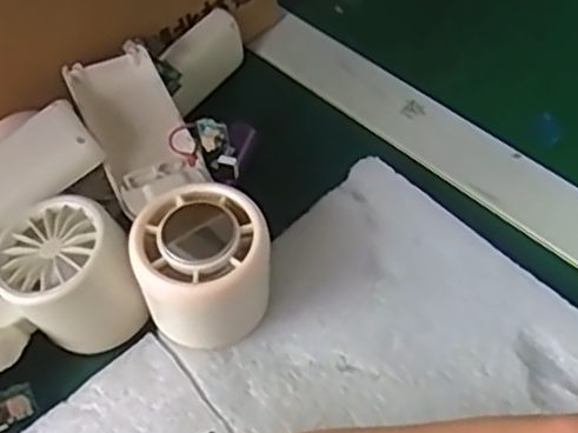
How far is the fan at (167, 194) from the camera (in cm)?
36.9
